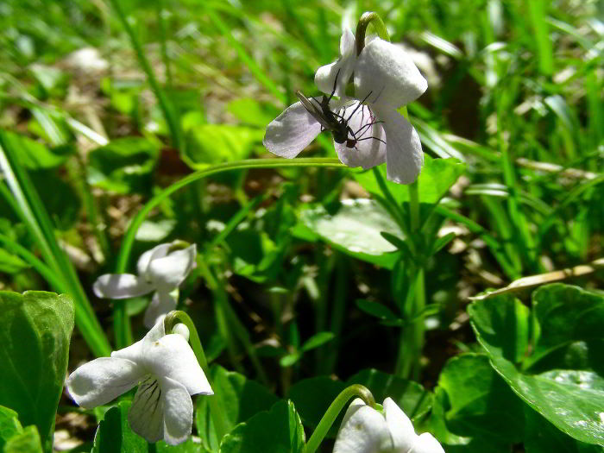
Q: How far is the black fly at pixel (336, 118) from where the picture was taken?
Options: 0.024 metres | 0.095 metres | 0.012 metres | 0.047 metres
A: 0.095 metres
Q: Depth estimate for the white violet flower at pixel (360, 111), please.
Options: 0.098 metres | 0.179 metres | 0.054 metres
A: 0.098 metres
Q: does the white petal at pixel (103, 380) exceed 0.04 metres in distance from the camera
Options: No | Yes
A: Yes
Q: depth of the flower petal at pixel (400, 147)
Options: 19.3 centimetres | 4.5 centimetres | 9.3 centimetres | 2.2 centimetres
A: 9.3 centimetres
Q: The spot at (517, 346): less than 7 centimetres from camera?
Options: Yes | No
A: No
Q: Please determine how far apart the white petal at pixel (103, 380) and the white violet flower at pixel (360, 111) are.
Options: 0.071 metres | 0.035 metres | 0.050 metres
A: 0.035 metres
